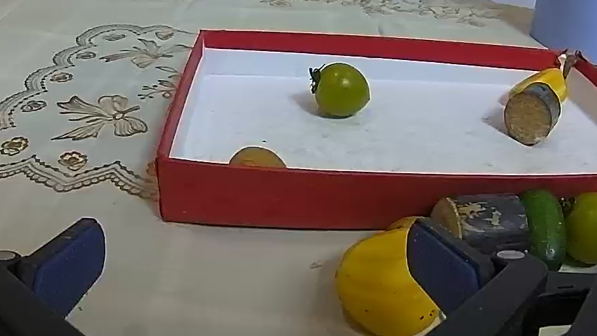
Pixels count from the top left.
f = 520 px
Say which is nearer to the lens: the green tomato located at [339, 88] or the red tray located at [198, 191]. Reply in plain English.
I'd say the red tray.
distance the green tomato located at [339, 88] and the red tray located at [198, 191]
Reply in plain English.
Best guess: 13.2 cm.
Estimate the green tomato located at [339, 88]'s real width, not how big it looks in the image. Reply in plain English.
Maybe 3.5 cm.
